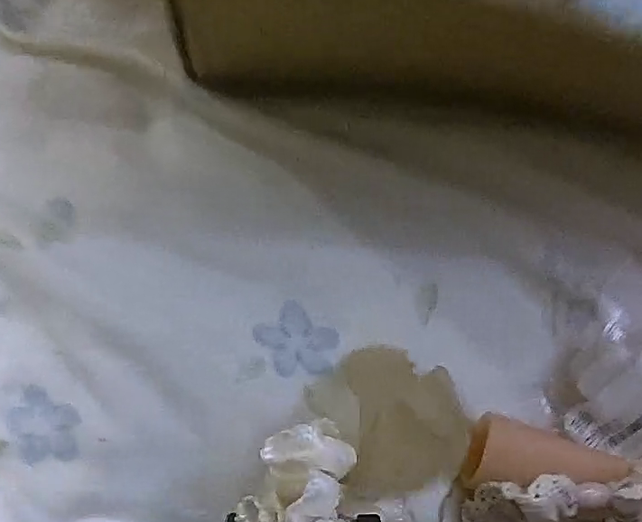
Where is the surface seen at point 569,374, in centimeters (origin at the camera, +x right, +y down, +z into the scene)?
(7.9, 3.3, 16.2)

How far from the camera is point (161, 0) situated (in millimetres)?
175

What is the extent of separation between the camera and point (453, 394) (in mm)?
152

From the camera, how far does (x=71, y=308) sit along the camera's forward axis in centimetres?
13.9

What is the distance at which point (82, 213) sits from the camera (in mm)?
147

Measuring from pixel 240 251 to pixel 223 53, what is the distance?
54 millimetres

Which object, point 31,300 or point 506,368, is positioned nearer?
point 31,300

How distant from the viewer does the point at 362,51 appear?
0.434ft

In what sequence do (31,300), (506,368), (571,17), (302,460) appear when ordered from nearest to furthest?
(571,17) → (302,460) → (31,300) → (506,368)

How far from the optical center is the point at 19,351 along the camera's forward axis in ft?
0.439

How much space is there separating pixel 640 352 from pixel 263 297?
4.49 inches

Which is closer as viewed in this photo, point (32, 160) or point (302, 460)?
point (302, 460)

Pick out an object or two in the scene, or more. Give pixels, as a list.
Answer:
- clear plastic packet (634,393)

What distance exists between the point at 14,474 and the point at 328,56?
0.450 feet

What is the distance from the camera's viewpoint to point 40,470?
0.414 ft

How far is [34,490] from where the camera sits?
124mm

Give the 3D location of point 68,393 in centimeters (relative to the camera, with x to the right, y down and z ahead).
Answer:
(-6.7, 3.3, 13.3)
